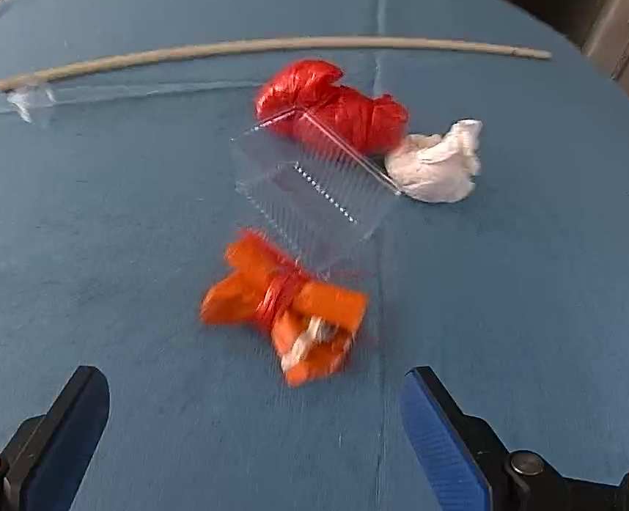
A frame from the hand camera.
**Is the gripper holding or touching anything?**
No, the gripper isn't holding or touching any of the items.

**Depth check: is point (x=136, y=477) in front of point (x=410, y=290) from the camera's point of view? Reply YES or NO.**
YES

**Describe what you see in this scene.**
Several small items lie on a blue surface, including a crumpled red bundle, a crumpled whitish piece, a clear plastic container and an orange bundle tied with red material. A long, thin wooden stick lies across the back. Two dark gripper fingers, at least one with a blue pad, reach in from the bottom of the view.

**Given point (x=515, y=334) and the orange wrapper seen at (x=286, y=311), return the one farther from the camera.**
point (x=515, y=334)

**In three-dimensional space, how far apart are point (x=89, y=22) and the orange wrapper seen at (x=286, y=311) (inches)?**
around 13 in

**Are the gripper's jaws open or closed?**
The gripper is open, with its two fingers spread well apart.

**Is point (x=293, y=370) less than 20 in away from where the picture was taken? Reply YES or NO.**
YES

